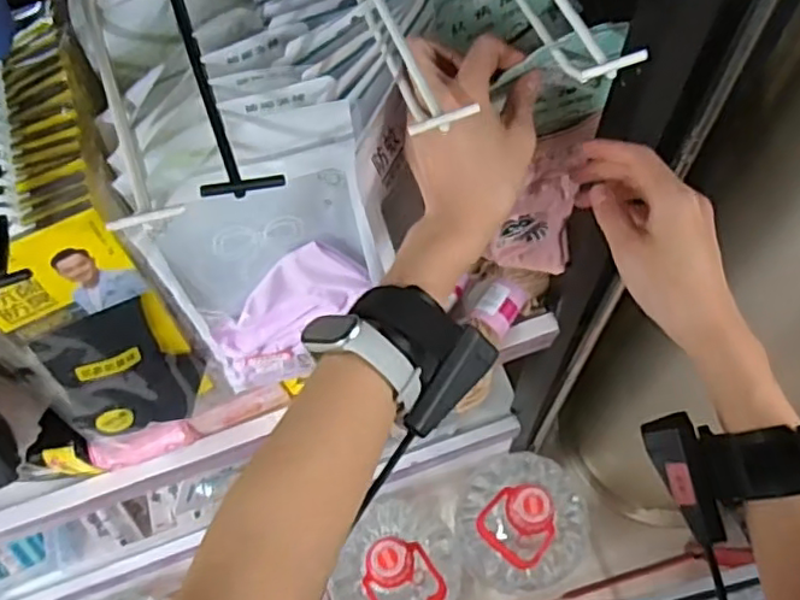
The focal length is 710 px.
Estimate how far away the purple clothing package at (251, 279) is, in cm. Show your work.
Edges: (131, 242), (355, 179)
True size ~ 16.9 cm
Size in the image = sqrt((355 - 131)**2 + (242 - 179)**2) = 233 px
Depth = focal length * true size / size in the image = 710 * 16.9 / 233 = 51.5 cm
